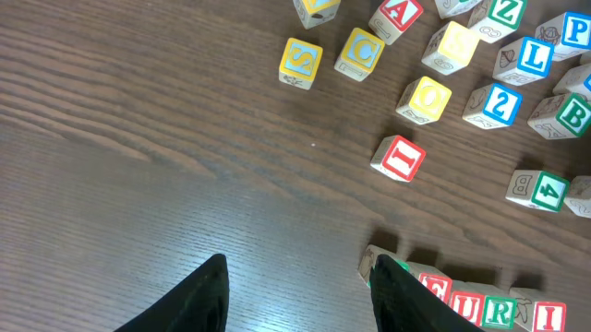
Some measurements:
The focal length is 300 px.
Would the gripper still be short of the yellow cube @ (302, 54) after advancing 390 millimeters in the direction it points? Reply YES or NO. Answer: NO
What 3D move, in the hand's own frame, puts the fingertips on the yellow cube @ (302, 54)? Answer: 4 millimeters right, then 46 millimeters up, then 190 millimeters forward
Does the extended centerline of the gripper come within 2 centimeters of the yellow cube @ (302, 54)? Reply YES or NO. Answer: NO
